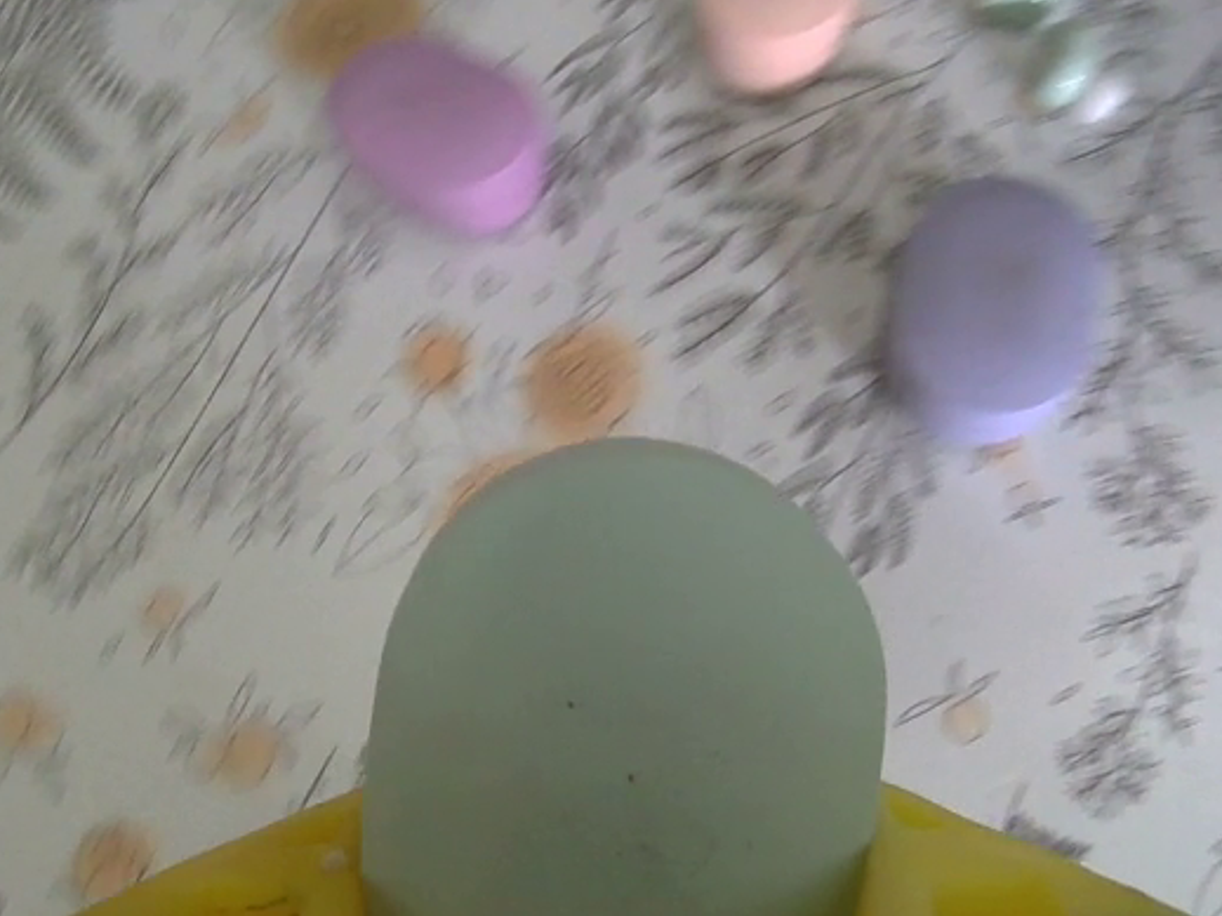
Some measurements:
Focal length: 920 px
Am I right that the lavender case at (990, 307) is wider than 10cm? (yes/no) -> no
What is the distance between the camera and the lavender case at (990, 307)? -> approx. 19.1cm
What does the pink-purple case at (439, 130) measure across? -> approx. 4.2cm
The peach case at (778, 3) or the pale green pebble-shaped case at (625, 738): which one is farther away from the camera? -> the peach case
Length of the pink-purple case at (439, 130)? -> approx. 5.9cm
